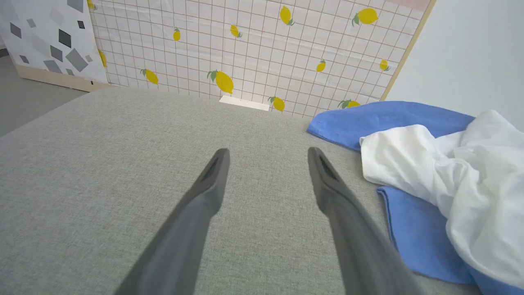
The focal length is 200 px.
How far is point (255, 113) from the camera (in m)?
0.385
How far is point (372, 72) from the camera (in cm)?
80.0
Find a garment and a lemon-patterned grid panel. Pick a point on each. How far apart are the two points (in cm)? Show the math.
Garment: pixel (430, 164), depth ≈ 24.3 cm
Lemon-patterned grid panel: pixel (254, 53), depth ≈ 81.8 cm
Gap across the image ≈ 45.1 cm
Depth gap = 81.8 - 24.3 = 57.5 cm
Straight-line distance = √(gap across the image² + depth gap²) = √(45.1² + 57.5²) = 73.1 cm
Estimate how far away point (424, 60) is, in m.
0.914
